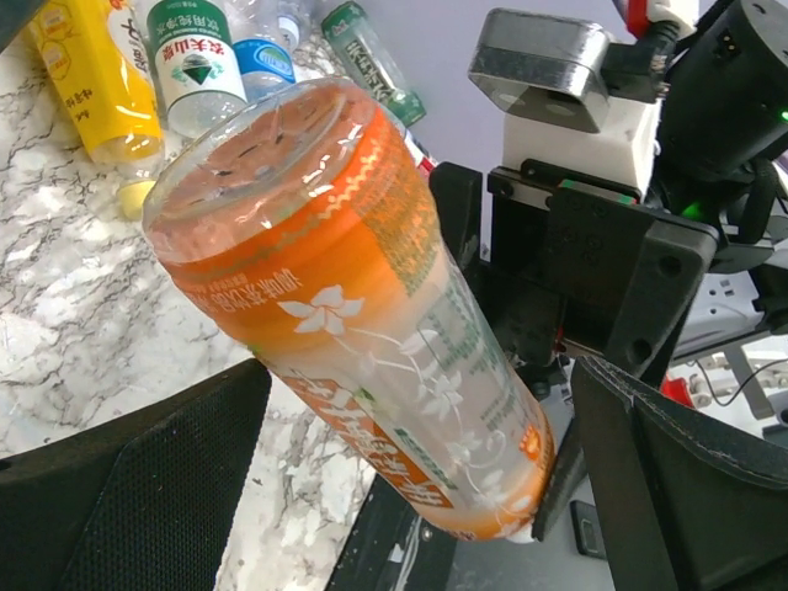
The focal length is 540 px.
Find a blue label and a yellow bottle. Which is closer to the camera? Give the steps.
Blue label: pixel (264, 56), depth ≈ 48.2 cm
Yellow bottle: pixel (81, 30), depth ≈ 33.6 cm
Comparison: 33.6 < 48.2
Closer: yellow bottle
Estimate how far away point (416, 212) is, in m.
0.121
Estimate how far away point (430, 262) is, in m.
0.127
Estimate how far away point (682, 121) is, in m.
0.231
